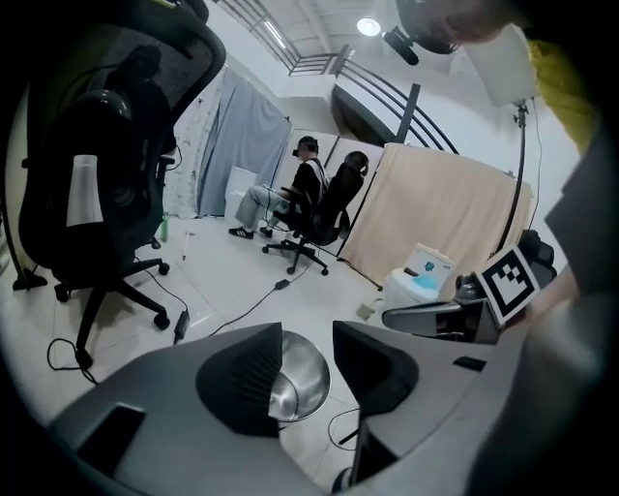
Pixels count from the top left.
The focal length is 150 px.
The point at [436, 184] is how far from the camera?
1.22 m
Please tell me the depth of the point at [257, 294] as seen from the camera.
0.85 m
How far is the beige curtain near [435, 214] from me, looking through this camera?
1.25 m
